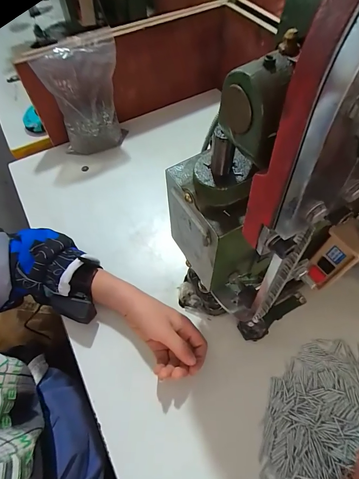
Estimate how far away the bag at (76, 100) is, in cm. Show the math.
Edge pixels: (67, 46), (88, 154)
Physical size ≈ 23.6 cm
Size in pixels = √((88 − 67)² + (154 − 46)²) = 110 px
Focal length ≈ 270 px
Depth = focal length × physical size / size in pixels = 270 × 23.6 / 110 = 57.9 cm
